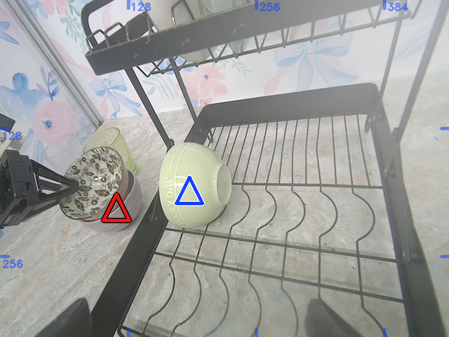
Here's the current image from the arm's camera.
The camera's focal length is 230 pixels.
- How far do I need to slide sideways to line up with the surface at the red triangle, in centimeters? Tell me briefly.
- 11.9 centimetres to the left.
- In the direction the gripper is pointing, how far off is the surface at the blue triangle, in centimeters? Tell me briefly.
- Looks like 17.3 centimetres.
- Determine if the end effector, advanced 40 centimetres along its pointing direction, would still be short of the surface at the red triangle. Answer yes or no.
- No.
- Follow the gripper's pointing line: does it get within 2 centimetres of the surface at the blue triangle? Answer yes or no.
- No.
